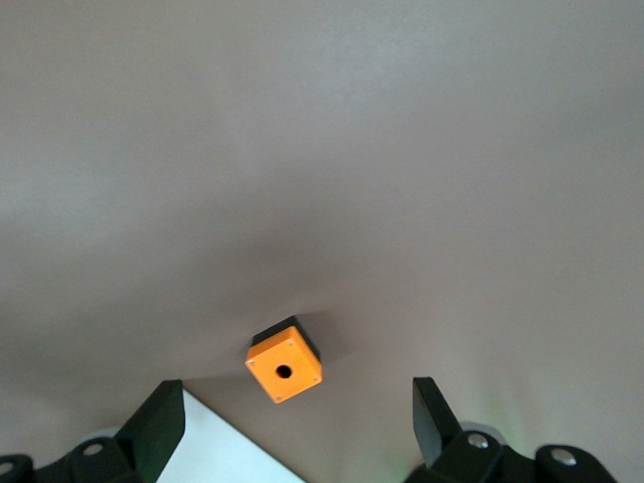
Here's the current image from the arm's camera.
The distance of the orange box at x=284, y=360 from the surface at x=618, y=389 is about 53 centimeters.
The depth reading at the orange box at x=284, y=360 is 51 centimeters.
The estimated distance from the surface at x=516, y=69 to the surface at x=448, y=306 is 32 centimeters.
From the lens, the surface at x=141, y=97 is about 46 centimeters away.
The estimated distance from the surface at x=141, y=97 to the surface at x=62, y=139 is 11 centimeters.
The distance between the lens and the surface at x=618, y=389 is 61 centimeters.
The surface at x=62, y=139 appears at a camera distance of 48 centimeters.
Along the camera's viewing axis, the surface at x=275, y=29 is 44 centimeters out.
